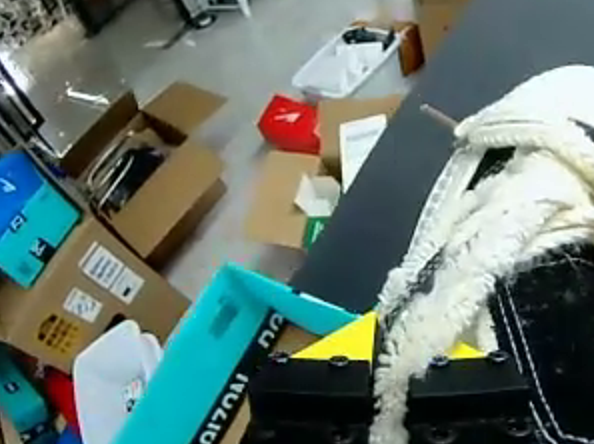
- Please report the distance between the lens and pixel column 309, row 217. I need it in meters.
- approx. 1.061 m
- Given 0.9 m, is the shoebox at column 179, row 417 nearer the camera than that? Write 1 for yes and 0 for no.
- 1
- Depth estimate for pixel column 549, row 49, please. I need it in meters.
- approx. 0.578 m
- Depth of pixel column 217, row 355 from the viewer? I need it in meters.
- approx. 0.395 m
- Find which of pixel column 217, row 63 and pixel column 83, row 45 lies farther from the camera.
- pixel column 83, row 45
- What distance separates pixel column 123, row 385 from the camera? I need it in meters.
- approx. 1.217 m
